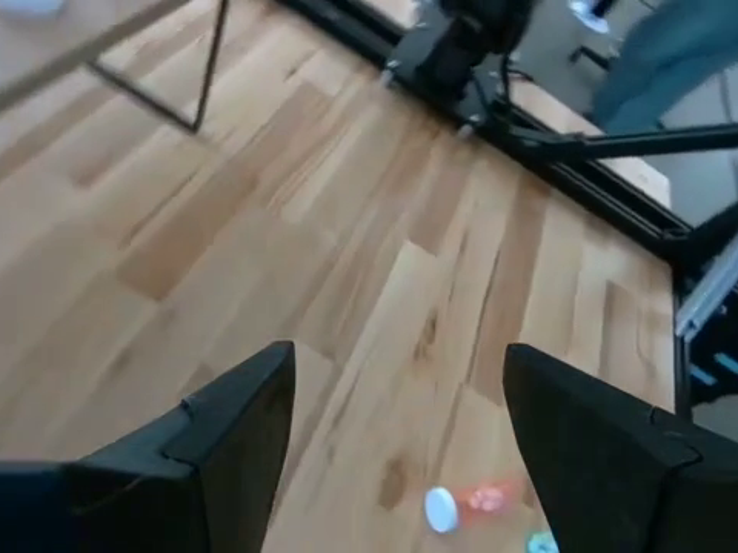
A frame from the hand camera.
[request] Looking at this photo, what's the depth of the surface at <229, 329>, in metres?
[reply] 0.344 m.
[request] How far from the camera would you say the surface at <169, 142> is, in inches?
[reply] 15.8 in.
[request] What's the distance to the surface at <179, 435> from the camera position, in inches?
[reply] 2.5 in.
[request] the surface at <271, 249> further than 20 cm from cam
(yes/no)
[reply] Yes.
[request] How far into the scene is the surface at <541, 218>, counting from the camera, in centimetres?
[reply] 55.1 cm.
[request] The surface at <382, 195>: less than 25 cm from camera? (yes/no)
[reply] No.
